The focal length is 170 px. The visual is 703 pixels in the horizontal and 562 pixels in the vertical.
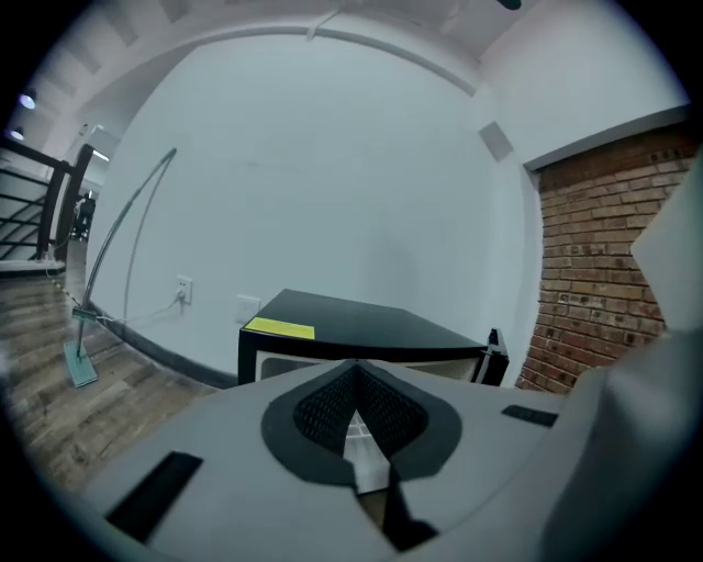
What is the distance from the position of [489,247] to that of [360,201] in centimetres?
68.1

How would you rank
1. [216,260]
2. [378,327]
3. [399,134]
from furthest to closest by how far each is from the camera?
[399,134] → [216,260] → [378,327]

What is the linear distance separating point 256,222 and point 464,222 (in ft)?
2.778

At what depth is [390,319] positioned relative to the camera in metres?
0.366

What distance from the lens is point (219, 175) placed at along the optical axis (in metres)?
0.457

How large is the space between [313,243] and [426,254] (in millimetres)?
428

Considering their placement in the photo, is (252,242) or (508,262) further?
(508,262)

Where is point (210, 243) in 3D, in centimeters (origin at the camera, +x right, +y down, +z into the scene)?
(-50.0, -12.4, 46.7)

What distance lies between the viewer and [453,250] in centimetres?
64.1

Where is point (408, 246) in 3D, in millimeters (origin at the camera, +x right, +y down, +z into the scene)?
(205, -121, 599)

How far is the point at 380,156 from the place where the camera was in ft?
1.861

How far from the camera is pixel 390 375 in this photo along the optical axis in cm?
8.5

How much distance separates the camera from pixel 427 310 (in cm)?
62.4

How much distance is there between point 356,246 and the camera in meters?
0.562

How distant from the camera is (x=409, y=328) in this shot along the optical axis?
0.312 meters

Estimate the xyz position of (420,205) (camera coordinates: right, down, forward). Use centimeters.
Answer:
(26.6, -29.1, 60.4)

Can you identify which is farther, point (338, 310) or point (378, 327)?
point (338, 310)

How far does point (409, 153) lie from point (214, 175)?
0.785 m

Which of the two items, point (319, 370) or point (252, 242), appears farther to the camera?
point (252, 242)

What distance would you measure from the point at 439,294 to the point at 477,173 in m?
0.693

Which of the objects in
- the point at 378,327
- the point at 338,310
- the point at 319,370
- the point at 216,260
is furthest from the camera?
the point at 216,260

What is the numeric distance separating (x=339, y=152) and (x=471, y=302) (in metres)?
0.857

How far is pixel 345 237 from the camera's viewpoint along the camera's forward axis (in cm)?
55.4
